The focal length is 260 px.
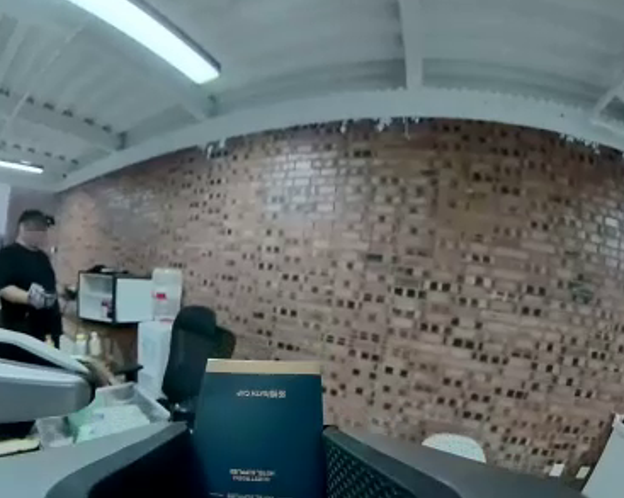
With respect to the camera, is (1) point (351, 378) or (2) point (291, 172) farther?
(2) point (291, 172)

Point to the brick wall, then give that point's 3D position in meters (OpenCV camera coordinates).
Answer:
(482, 288), at (1.194, 0.230, 1.727)

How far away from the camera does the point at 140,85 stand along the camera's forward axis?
2.556 m

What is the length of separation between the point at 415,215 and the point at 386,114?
2.890 ft

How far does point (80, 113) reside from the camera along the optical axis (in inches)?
107.22

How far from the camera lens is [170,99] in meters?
2.903

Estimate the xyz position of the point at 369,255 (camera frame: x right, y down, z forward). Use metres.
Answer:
(0.434, 0.046, 1.986)

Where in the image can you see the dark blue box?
[255, 463]

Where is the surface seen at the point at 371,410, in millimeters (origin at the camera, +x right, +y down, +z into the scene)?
(515, 1210, 1782)

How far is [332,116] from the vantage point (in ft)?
7.530

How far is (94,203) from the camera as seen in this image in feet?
11.409

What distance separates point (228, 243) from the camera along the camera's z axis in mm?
2421

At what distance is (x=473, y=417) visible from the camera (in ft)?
5.199

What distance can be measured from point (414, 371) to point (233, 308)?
161.9cm

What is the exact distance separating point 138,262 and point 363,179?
281.6cm

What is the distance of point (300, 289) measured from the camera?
2.114m

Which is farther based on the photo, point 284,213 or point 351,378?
point 284,213

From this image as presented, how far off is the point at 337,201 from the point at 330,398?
5.209 feet
